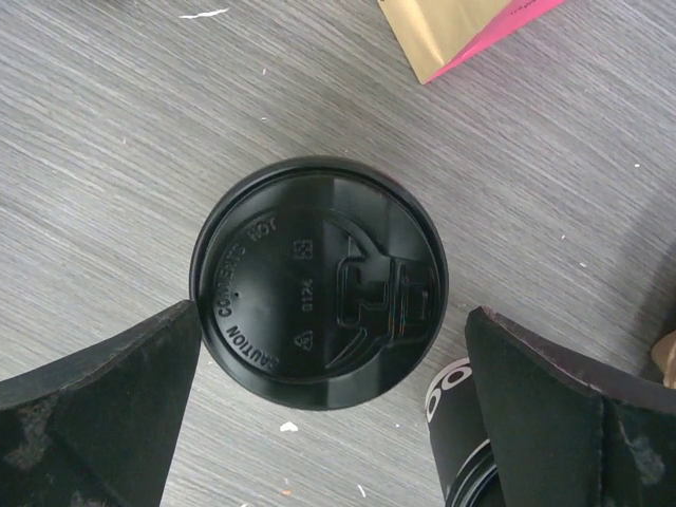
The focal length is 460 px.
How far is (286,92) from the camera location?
0.249 metres

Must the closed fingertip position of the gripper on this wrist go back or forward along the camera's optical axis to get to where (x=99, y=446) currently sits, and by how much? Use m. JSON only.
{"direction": "back", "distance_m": 0.061}

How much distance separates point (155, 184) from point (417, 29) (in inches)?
6.25

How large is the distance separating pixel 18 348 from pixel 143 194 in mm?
120

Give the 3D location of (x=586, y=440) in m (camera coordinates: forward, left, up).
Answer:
(0.077, -0.043, -0.032)

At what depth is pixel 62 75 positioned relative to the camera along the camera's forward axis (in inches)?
9.58

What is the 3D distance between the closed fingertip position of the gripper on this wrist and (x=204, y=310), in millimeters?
42

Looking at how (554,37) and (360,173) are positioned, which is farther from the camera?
(554,37)

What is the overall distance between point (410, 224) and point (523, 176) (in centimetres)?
14.5

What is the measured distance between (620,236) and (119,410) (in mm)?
279

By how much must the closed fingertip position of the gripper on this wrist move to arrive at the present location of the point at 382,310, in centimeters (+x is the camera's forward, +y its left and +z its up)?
(0.0, -1.7, 0.1)

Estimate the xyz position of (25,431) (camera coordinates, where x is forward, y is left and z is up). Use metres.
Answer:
(0.067, 0.046, -0.027)

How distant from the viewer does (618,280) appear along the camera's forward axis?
10.78 inches

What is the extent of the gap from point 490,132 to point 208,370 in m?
0.215

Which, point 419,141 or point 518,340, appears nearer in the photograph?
point 518,340

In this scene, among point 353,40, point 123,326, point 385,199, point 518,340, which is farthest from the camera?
point 123,326

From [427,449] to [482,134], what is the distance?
19.6 cm

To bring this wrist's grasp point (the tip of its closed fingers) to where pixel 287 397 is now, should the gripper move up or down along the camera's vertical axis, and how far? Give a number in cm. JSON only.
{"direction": "down", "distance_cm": 2.9}

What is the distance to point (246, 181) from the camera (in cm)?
14.6

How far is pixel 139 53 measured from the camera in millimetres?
243

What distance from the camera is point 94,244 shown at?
0.259 meters

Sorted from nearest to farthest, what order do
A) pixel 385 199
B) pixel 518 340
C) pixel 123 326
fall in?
pixel 518 340 → pixel 385 199 → pixel 123 326

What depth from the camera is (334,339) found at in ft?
0.494

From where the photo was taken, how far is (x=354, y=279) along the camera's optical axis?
0.148 m

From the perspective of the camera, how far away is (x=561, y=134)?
25.8cm

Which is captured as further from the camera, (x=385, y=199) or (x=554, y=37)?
(x=554, y=37)

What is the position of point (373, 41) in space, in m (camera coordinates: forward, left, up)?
(0.246, -0.019, 0.114)
